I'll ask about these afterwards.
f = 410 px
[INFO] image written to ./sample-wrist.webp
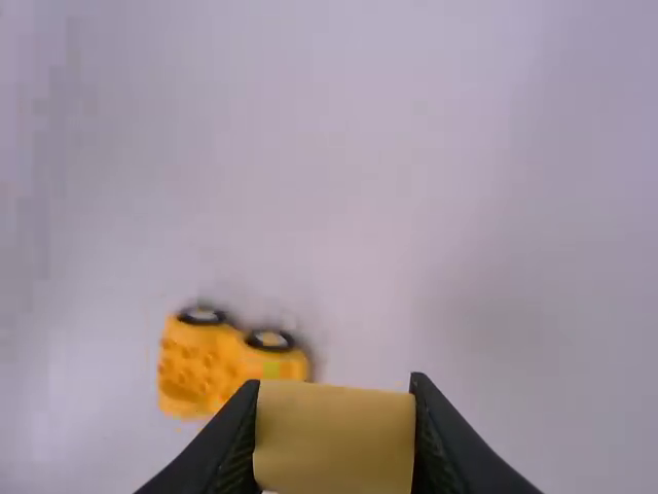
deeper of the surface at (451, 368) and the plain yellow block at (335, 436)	The surface at (451, 368).
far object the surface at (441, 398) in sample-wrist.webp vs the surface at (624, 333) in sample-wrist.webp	The surface at (624, 333) in sample-wrist.webp.
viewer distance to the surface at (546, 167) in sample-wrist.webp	17.8 centimetres.
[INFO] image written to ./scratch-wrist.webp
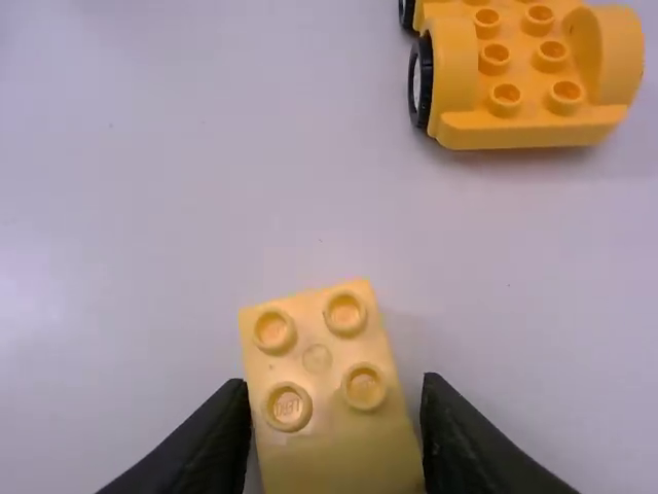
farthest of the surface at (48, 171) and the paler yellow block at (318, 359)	The surface at (48, 171).
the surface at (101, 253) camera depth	12.5 centimetres.
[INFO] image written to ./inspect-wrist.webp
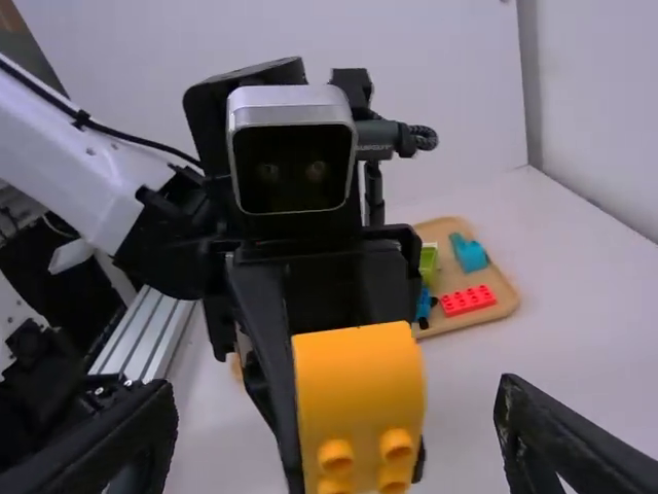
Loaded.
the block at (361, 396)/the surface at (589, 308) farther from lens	The surface at (589, 308).
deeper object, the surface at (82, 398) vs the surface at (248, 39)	The surface at (248, 39).
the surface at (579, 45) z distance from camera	59.7 centimetres.
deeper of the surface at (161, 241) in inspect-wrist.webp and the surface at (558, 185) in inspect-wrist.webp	The surface at (558, 185) in inspect-wrist.webp.
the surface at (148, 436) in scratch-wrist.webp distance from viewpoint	10.2 centimetres.
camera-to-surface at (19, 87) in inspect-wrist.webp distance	22.8 centimetres.
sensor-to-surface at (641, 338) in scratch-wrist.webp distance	10.4 centimetres.
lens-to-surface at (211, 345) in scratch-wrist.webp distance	11.1 centimetres.
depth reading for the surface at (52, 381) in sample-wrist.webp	32.2 centimetres.
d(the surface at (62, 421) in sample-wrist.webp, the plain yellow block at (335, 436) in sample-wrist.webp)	33.7 centimetres.
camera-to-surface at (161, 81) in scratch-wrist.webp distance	15.4 centimetres.
